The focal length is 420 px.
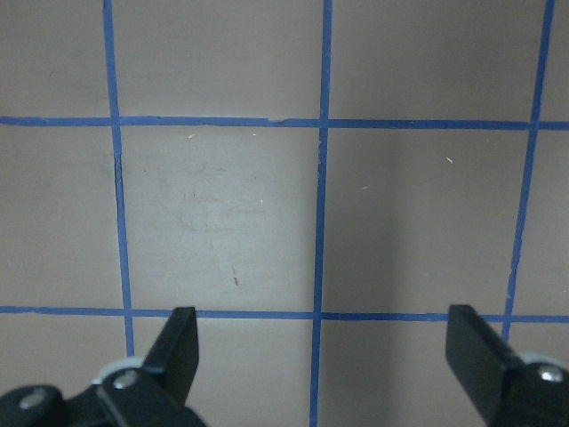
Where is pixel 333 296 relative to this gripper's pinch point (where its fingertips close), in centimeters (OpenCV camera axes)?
(4.1, 6.7, 36.3)

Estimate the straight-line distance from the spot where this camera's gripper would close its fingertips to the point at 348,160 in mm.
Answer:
345

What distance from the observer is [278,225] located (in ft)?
1.65

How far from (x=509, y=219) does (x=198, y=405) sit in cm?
46.4

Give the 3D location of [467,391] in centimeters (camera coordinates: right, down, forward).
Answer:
(5.4, 5.5, 12.7)

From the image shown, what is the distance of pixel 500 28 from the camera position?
45.3cm

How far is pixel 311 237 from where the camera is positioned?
50.6 centimetres

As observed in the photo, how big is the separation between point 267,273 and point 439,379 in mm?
268

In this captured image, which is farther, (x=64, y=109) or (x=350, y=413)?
(x=350, y=413)

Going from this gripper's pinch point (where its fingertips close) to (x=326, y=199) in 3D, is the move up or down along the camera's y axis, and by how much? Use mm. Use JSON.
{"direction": "up", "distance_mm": 53}

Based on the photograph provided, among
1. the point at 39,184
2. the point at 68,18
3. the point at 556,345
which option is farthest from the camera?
the point at 556,345

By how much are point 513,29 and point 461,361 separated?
1.464 ft

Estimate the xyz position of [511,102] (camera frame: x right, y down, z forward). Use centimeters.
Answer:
(24.9, -12.4, 47.0)

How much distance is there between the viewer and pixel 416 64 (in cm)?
46.1

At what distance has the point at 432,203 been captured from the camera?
1.626ft

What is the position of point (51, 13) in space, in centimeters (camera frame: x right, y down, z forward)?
(-26.4, -21.8, 45.4)

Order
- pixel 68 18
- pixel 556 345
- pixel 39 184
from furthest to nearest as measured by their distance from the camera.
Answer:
pixel 556 345
pixel 39 184
pixel 68 18

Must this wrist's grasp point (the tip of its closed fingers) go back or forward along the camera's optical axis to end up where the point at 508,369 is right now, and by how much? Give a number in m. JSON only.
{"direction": "back", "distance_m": 0.053}

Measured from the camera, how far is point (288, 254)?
0.51m

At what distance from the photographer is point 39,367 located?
546mm

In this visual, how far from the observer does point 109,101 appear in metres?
0.47

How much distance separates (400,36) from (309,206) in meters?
0.21

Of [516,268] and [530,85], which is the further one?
[516,268]

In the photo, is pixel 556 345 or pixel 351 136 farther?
pixel 556 345

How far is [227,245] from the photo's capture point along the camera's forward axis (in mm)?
510

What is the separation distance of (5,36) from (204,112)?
234 mm

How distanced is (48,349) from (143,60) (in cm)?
38.8
